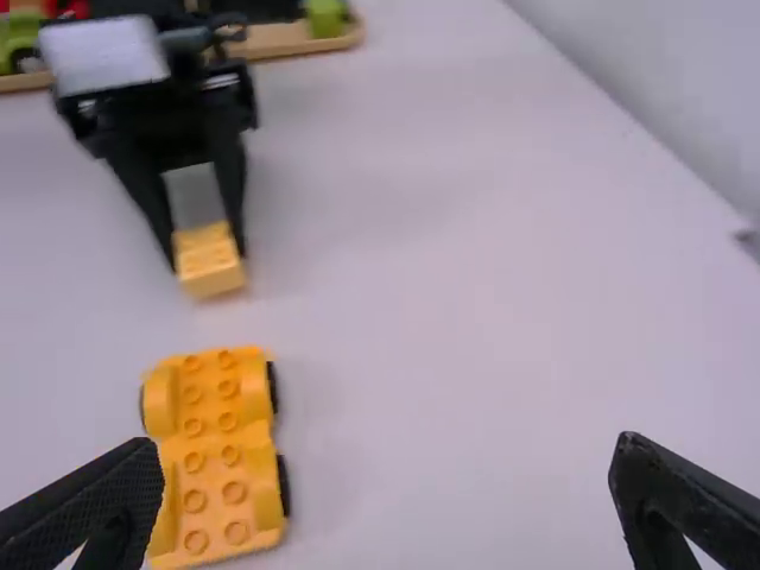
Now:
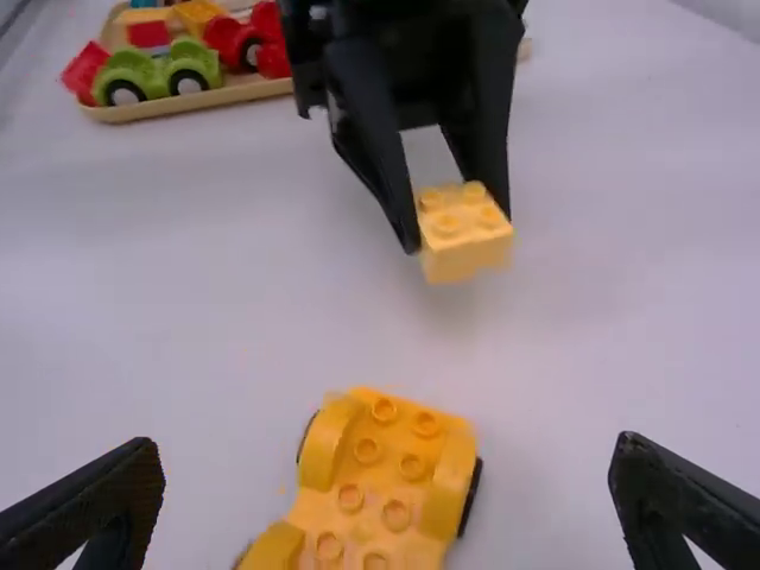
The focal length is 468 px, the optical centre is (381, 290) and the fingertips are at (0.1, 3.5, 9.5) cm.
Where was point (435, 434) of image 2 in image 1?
[234, 362]
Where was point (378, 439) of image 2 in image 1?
[196, 383]
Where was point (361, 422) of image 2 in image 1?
[184, 375]
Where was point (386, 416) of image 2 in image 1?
[195, 365]
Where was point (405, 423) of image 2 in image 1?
[210, 364]
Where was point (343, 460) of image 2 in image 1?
[179, 406]
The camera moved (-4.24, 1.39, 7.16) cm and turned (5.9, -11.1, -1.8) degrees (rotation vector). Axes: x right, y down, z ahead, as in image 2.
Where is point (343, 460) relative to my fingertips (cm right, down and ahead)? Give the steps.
Same point in image 1: (179, 406)
Lens distortion: small
Without the rotation = (179, 406) rotated by (-5.9, 11.1, 1.8) degrees = (271, 445)
Disparity in x = 271 - 343 = -72 px
Pixels from centre = 271 - 381 = -110 px
Depth = (focal length * move right - pixels from centre * move ahead) / disparity = (468 * (-4.24) - (-110) * 7.16) / (-72) = (-1984.32 - (-787.6)) / (-72) = -1196.72 / (-72) = 16.6 cm
Right of the camera = (x - centre x) * depth / focal length = (343 - 381) * 16.6 / 468 = -1.3 cm
Down from the camera = (y - centre y) * depth / focal length = (460 - 290) * 16.6 / 468 = 6.0 cm
From the fingertips = (right, down, depth) - fingertips = (-1.3, 6.0, 16.6) - (0.1, 3.5, 9.5) = (-1.4, 2.5, 7.1) cm
If I closed now, would that point be between the fingertips? no
